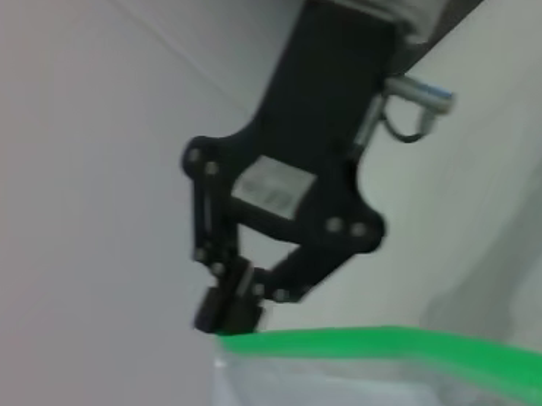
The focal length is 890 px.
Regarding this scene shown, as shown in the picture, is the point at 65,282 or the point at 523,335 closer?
the point at 523,335

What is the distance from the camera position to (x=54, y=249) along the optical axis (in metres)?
0.617

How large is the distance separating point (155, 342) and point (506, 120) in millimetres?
279

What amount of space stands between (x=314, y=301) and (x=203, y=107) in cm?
26.8

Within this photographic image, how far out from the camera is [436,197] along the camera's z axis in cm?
56.2

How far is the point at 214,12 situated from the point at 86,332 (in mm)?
435

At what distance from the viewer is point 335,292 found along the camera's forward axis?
59.8cm

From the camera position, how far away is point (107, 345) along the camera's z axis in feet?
1.948

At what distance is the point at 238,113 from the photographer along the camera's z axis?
2.790ft

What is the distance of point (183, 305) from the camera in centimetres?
65.7

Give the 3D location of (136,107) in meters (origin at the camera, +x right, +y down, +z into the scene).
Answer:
(-0.113, -0.081, 0.759)

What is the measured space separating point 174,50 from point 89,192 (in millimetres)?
224

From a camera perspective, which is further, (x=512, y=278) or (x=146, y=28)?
(x=146, y=28)

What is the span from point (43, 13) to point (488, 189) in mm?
424

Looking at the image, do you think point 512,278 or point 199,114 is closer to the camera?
point 512,278

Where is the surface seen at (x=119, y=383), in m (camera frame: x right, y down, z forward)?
(-0.098, 0.117, 0.581)

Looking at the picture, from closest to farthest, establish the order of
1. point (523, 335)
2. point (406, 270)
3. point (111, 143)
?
point (523, 335), point (406, 270), point (111, 143)

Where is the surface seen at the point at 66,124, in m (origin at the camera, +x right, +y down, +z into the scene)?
(-0.156, -0.060, 0.694)

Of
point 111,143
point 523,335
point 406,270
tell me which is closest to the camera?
point 523,335

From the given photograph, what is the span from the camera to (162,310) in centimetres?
64.1

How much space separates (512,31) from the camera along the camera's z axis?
2.137 ft

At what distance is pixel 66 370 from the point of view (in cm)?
56.4

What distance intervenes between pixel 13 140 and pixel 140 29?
8.53 inches
